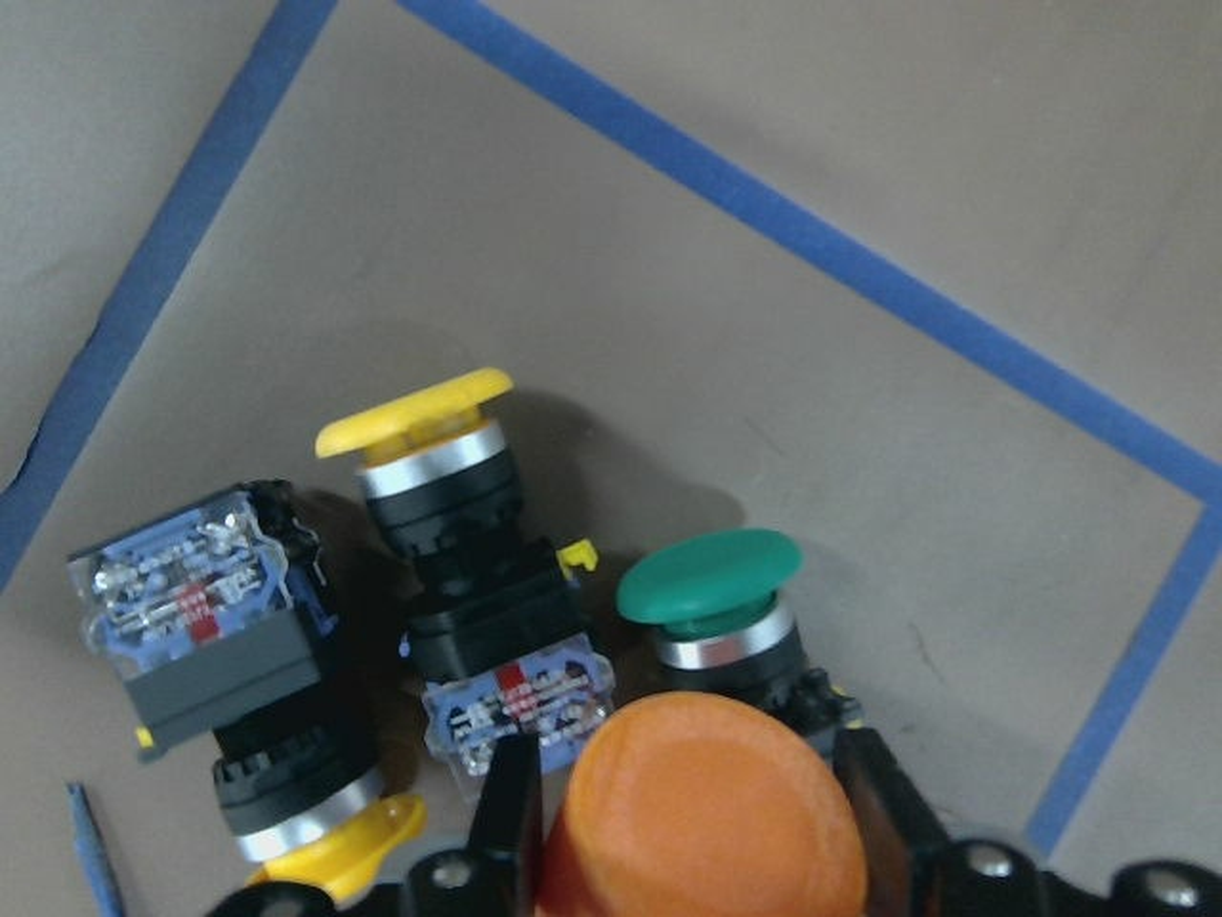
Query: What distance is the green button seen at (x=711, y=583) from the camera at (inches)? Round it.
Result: 7 in
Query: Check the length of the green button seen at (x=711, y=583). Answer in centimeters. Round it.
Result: 4 cm
